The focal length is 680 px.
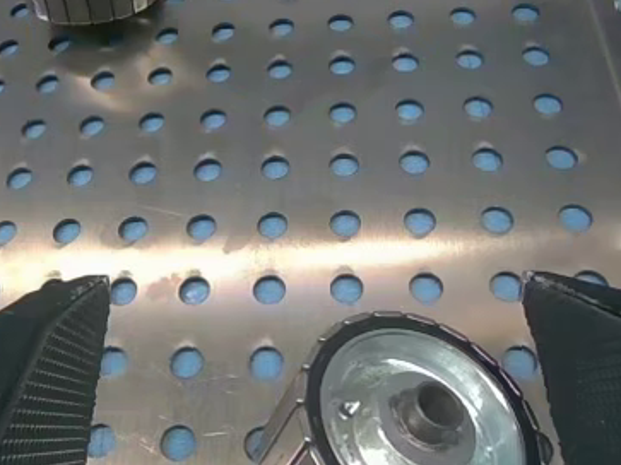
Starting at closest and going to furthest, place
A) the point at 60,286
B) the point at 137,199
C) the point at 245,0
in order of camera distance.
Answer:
the point at 60,286
the point at 137,199
the point at 245,0

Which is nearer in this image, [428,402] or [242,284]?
[428,402]

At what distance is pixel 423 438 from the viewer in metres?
0.099

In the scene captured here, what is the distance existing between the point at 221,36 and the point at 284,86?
0.030 m

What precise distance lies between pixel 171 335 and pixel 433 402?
0.062 m

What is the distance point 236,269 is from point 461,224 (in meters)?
0.052

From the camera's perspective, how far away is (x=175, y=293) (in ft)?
0.491

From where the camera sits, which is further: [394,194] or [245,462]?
[394,194]

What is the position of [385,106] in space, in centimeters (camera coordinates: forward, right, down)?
(17.8, 1.9, -3.3)

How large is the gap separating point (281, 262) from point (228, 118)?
0.046 metres

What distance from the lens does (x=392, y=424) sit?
0.331ft

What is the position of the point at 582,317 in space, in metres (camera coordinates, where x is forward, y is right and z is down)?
(0.092, 0.035, 0.011)

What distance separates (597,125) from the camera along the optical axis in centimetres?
17.1

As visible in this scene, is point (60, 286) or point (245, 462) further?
point (245, 462)

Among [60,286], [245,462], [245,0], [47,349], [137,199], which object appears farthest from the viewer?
[245,0]

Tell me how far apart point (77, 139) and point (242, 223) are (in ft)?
0.173

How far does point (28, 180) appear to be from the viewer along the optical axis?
169mm

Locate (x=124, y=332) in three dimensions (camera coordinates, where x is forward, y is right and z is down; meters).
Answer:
(0.142, -0.040, 0.022)

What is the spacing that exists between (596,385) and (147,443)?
0.082 meters

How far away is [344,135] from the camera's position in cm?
17.4

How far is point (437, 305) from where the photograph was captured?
14.7cm

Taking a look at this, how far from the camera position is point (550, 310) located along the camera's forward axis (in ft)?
0.339

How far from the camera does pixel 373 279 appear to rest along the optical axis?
0.498ft
